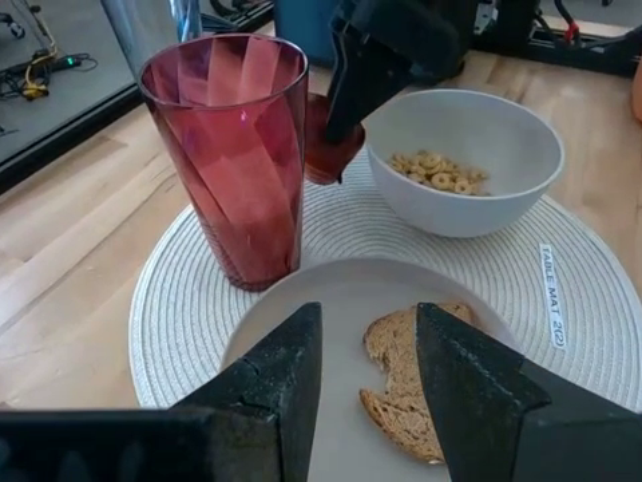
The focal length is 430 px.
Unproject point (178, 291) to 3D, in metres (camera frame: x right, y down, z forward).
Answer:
(-0.106, 0.038, 0.325)

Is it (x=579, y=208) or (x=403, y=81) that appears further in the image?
(x=579, y=208)

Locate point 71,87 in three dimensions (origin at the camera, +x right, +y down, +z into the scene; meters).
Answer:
(-1.384, -0.849, 2.421)

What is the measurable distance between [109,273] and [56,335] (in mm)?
58

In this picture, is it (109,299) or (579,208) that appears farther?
(579,208)

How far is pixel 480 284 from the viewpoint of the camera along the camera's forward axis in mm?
321

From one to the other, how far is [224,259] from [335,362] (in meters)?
0.104

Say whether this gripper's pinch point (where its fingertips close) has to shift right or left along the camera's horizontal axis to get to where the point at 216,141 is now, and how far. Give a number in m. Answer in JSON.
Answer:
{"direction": "left", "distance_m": 0.067}

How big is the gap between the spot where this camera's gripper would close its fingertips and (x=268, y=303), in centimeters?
20.4

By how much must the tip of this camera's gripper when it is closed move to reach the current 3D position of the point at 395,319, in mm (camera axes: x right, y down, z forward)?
(38, 33, 183)

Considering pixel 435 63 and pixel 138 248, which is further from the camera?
pixel 138 248

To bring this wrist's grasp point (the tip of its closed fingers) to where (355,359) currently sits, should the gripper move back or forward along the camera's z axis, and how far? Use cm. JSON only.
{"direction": "forward", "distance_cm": 17.1}

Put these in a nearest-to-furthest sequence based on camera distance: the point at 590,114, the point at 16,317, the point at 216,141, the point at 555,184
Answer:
the point at 216,141 < the point at 16,317 < the point at 555,184 < the point at 590,114

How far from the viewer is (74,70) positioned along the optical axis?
2.565m

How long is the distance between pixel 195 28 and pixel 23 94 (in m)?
2.515

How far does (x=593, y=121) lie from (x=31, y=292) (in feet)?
1.885

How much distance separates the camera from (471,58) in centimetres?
59.6

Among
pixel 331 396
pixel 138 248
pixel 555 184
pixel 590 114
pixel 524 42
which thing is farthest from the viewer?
pixel 524 42

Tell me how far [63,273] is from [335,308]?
21.7cm

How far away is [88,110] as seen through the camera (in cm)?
48.9

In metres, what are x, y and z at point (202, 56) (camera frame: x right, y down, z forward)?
(-0.072, -0.112, 0.266)

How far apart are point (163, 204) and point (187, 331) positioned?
147mm

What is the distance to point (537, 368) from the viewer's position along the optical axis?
7.0 centimetres

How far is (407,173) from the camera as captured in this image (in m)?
0.379

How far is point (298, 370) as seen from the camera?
0.071 m

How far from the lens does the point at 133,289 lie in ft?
1.081

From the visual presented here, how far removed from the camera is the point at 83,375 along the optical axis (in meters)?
0.281
